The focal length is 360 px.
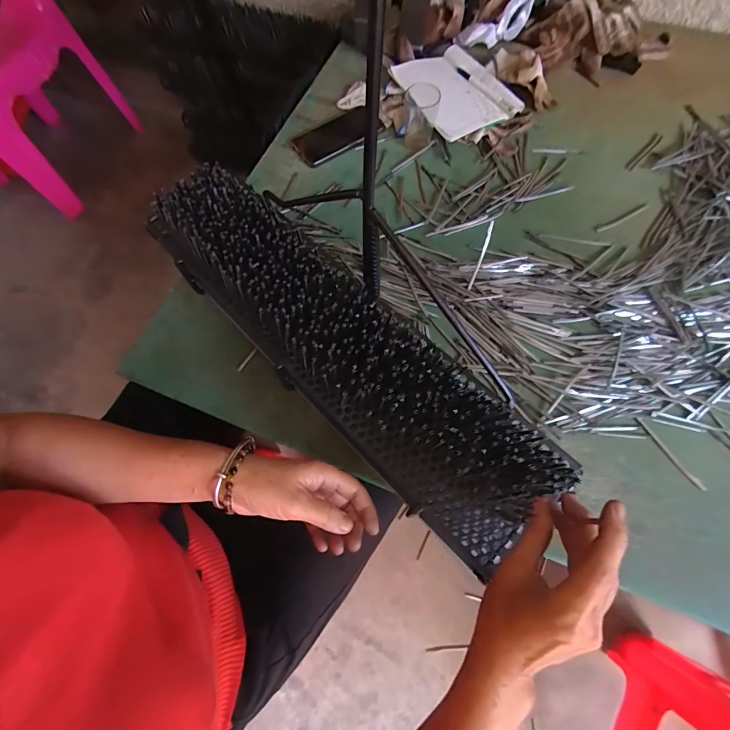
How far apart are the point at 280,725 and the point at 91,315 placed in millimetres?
1395

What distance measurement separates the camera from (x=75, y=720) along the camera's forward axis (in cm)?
19.5

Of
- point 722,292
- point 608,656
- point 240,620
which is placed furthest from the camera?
point 608,656

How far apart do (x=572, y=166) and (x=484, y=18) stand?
407mm

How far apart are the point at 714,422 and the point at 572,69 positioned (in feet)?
2.273

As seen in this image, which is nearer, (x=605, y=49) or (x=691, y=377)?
(x=691, y=377)

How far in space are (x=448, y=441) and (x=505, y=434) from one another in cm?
5.5

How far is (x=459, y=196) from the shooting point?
1.987ft

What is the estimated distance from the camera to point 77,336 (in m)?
1.282

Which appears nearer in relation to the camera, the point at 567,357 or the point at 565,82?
the point at 567,357

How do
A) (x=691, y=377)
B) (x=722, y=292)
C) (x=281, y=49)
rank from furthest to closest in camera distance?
1. (x=281, y=49)
2. (x=722, y=292)
3. (x=691, y=377)

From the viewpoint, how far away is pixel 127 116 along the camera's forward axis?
1838mm

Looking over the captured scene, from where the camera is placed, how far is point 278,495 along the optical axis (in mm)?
297

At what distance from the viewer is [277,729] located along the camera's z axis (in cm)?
84.7

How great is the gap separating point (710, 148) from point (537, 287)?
420 mm

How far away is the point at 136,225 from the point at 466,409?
5.252 feet

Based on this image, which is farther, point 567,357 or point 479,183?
point 479,183

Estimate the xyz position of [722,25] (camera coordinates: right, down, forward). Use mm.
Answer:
(725, -689, 732)

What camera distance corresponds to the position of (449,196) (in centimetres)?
60.8

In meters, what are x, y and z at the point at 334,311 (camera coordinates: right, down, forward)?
(-0.033, -0.057, 0.390)

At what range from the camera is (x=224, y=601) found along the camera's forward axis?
39.1 centimetres

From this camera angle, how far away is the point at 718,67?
69.4 centimetres

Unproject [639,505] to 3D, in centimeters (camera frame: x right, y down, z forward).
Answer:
(32.0, 16.4, 42.0)
